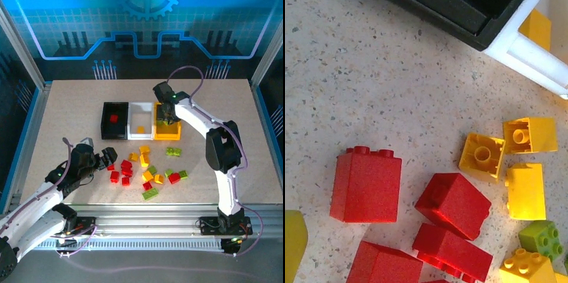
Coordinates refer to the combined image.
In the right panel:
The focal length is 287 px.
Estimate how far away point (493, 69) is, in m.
0.282
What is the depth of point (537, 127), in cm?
25.7
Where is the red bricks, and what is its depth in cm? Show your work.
Pixel: (364, 185)
Endpoints: (362, 222), (370, 150)
Span in the image = √((370 - 362)² + (222 - 150)²) = 72 px
True span ≈ 4.1 cm
Depth = focal length × true span / span in the image = 287 × 4.1 / 72 = 16.3 cm
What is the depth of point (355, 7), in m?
0.209
